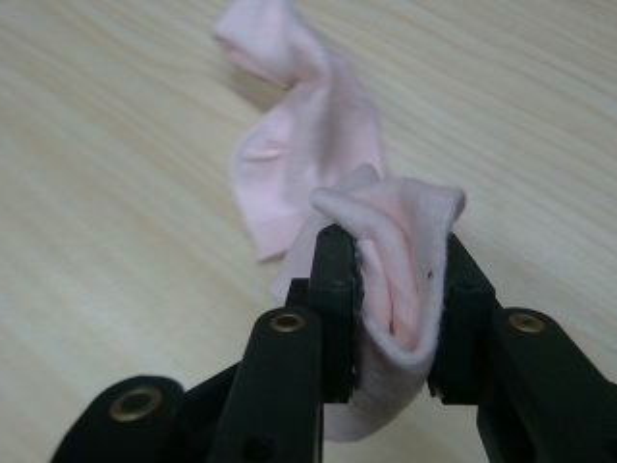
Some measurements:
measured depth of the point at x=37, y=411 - 200 millimetres
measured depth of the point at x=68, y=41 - 259 millimetres
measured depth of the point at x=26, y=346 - 210 millimetres
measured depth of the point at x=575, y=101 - 199 millimetres
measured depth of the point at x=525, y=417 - 54 millimetres
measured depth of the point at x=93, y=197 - 227 millimetres
